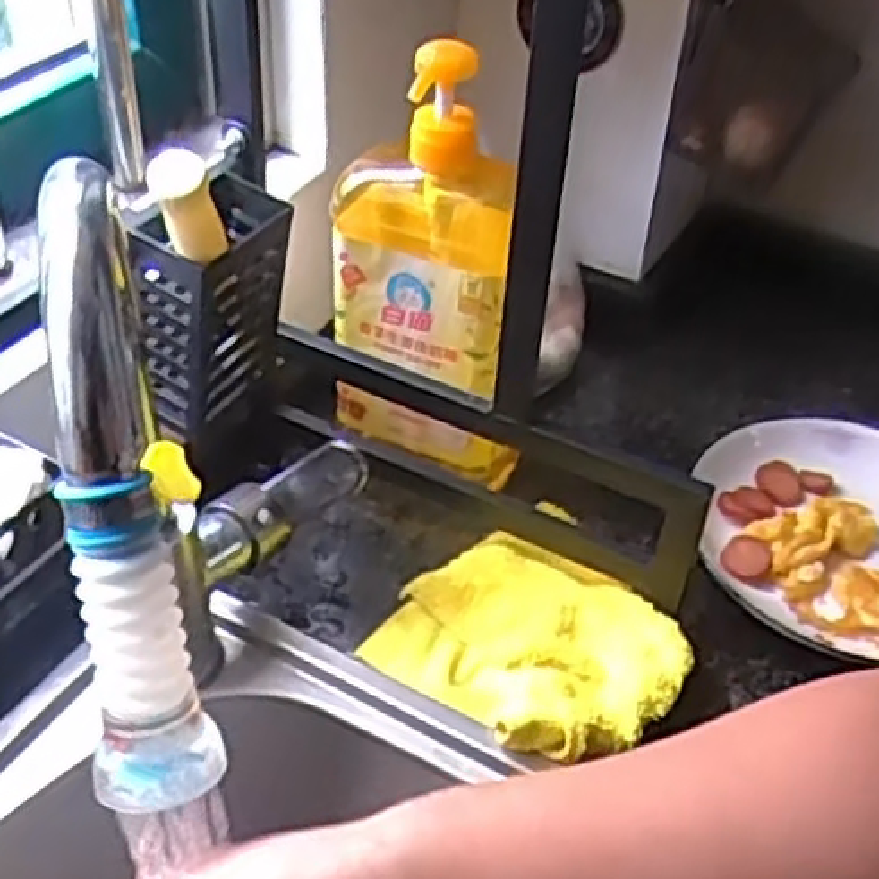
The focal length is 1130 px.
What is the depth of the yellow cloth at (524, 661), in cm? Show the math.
Endpoints: (417, 578), (657, 722)
Actual size ≈ 15.4 cm
Size in pixels = √((657 − 417)² + (722 − 578)²) = 280 px
Depth = focal length × actual size ÷ size in pixels = 1130 × 15.4 ÷ 280 = 62.1 cm
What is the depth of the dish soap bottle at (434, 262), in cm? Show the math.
Endpoints: (443, 35), (443, 467)
Actual size ≈ 25.0 cm
Size in pixels = 467 − 35 = 432 px
Depth = focal length × actual size ÷ size in pixels = 1130 × 25.0 ÷ 432 = 65.4 cm
